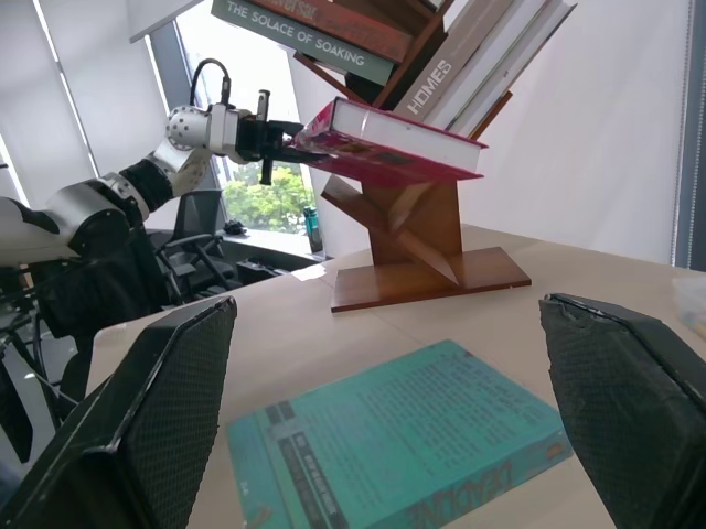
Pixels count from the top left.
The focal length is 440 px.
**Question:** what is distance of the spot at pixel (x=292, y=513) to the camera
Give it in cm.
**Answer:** 28.2 centimeters from the camera.

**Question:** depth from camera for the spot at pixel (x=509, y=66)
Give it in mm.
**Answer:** That's 517 millimeters.

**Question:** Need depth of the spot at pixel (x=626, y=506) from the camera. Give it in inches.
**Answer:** Roughly 2.8 inches.

